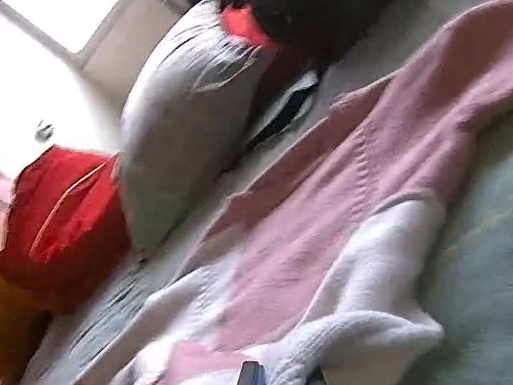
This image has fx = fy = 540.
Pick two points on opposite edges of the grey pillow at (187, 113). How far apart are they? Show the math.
True size ≈ 41.2 cm
Edges: (129, 230), (227, 34)
Size in the image = √((227 − 129)² + (230 − 34)²) = 219 px
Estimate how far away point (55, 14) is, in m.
2.599
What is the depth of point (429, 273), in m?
0.298
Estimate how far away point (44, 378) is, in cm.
113.4
